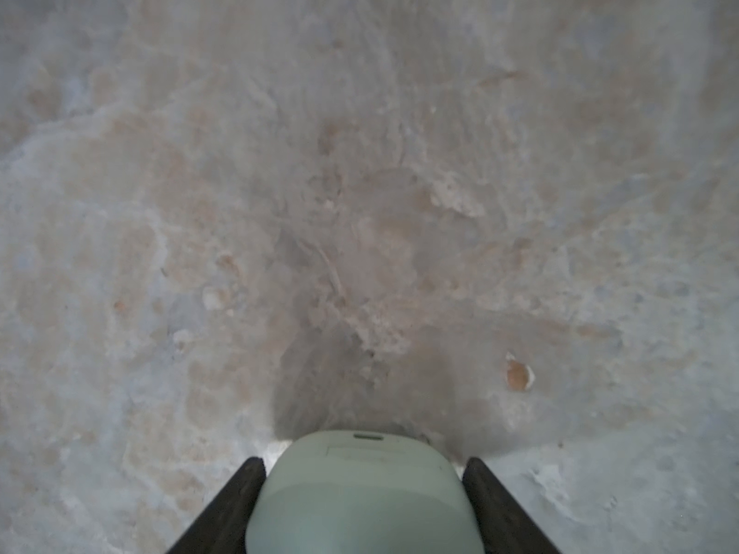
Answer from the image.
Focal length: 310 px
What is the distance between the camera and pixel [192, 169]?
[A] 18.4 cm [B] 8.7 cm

[B]

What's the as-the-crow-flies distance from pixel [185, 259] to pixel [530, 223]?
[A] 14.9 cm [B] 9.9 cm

[B]

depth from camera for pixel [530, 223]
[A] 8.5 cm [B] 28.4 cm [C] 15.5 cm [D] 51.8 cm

[A]

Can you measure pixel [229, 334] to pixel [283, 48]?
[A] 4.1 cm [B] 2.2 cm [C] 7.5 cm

[C]

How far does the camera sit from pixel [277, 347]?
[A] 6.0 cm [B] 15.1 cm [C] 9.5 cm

[C]

